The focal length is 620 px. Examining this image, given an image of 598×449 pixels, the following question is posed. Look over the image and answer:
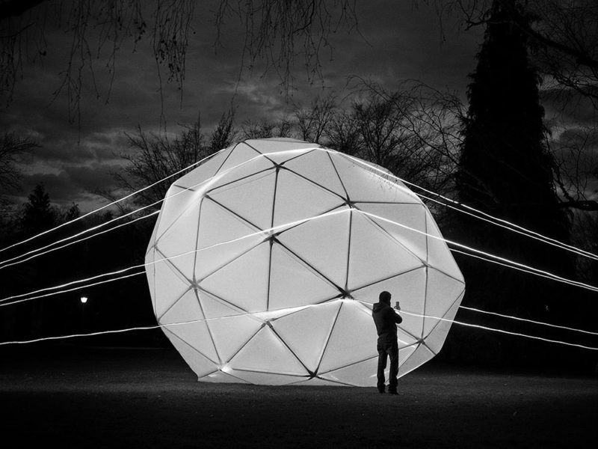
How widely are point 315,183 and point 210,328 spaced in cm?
333

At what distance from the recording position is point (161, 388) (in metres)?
11.1

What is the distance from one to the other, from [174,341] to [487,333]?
13.6m

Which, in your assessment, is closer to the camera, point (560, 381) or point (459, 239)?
point (560, 381)

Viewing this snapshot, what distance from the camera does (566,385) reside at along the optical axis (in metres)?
13.0

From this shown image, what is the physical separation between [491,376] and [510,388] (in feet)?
13.1

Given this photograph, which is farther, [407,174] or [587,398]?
[407,174]

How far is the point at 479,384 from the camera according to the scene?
13.1 meters

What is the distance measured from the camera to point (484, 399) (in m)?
9.80

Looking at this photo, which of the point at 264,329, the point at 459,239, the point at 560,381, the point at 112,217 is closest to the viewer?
the point at 264,329

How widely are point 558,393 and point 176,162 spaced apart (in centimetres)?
2534

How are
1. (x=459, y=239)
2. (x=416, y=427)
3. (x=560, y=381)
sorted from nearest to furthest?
(x=416, y=427), (x=560, y=381), (x=459, y=239)

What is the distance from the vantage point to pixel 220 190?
39.1 feet

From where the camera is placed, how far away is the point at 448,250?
12.6m

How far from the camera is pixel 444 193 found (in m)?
16.9

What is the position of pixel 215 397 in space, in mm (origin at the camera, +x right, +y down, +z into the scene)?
(-1283, 2663, 9602)

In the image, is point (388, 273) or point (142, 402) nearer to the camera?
point (142, 402)

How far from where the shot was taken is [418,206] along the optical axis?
1234 centimetres

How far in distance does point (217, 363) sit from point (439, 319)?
4347mm

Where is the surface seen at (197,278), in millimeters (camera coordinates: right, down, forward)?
(-1851, 990, 11398)

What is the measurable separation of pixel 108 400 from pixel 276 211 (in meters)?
4.32

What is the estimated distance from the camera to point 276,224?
11.2 metres

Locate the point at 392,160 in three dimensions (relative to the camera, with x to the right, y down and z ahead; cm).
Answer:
(424, -289, 2820)
